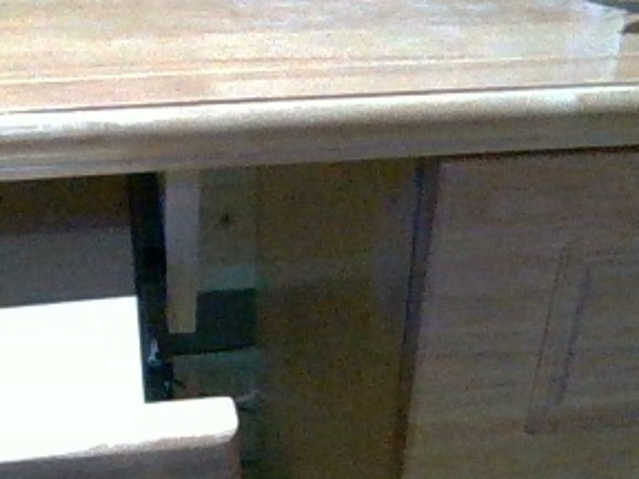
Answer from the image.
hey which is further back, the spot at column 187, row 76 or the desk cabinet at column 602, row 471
desk cabinet at column 602, row 471
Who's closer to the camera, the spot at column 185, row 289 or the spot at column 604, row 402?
spot at column 185, row 289
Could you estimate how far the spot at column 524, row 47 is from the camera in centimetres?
46.7
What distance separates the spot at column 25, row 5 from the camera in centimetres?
55.0
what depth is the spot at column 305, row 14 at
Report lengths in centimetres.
53.2
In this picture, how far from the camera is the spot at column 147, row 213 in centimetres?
39.0
